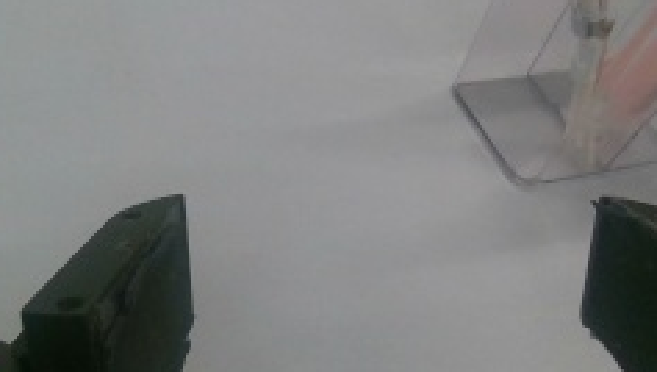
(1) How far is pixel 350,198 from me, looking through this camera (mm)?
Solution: 208 mm
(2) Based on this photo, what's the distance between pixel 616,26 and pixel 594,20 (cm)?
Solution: 1.0 cm
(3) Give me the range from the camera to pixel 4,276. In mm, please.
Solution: 163 mm
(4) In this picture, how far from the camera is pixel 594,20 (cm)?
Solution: 20.2 cm
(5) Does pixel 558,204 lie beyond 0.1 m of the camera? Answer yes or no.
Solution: yes
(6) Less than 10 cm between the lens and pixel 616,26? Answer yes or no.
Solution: no
